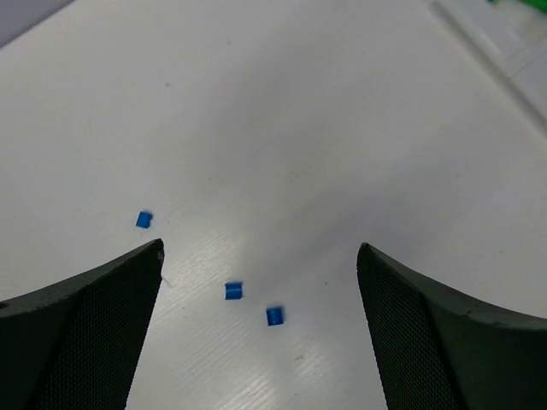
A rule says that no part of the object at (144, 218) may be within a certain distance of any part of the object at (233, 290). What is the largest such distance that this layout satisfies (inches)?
roughly 4 inches
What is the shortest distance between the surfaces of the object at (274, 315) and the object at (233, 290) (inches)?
roughly 1 inch
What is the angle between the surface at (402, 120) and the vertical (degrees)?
roughly 90°
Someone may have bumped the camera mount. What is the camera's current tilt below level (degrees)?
roughly 83°
